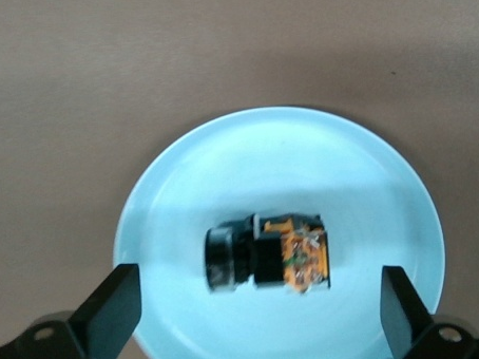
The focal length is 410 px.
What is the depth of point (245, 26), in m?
0.23
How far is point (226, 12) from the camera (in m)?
0.23
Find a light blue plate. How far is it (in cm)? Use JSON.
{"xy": [265, 161], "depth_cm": 23.6}
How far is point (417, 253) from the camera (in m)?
0.24
